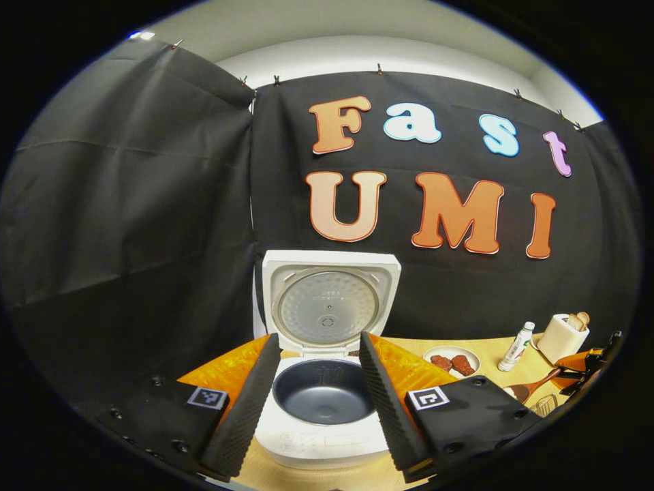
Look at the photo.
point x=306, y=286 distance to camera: 36.9 cm.
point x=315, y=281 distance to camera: 36.5 cm.
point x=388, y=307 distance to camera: 36.3 cm.
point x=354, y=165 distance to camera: 84.0 cm.
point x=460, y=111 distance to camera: 65.2 cm.
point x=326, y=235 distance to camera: 92.1 cm.
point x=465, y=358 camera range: 51.3 cm.
